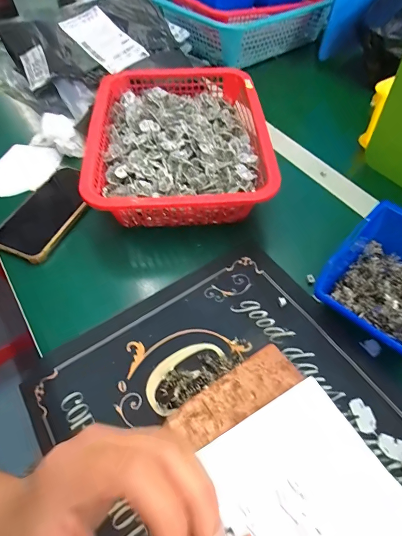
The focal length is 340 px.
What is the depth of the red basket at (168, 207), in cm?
45.1
